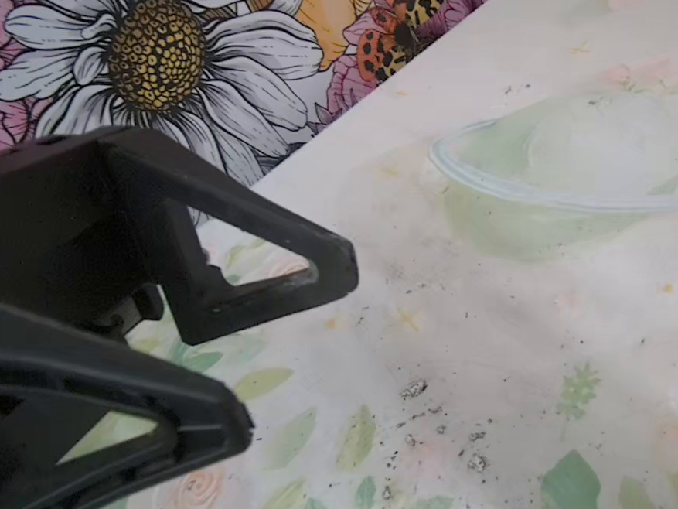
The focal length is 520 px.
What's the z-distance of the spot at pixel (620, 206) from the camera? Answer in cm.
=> Along the camera's viewing axis, the spot at pixel (620, 206) is 34 centimetres out.
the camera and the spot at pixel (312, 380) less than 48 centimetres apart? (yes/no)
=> Yes
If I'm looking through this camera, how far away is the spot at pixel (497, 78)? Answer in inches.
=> From the lens, the spot at pixel (497, 78) is about 21 inches away.
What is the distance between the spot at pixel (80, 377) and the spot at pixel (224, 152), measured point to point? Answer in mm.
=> As the crow flies, the spot at pixel (80, 377) to the spot at pixel (224, 152) is 570 millimetres.
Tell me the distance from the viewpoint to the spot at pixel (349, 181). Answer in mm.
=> The depth of the spot at pixel (349, 181) is 541 millimetres.
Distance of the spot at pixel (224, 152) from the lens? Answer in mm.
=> From the viewpoint of this photo, the spot at pixel (224, 152) is 664 millimetres away.
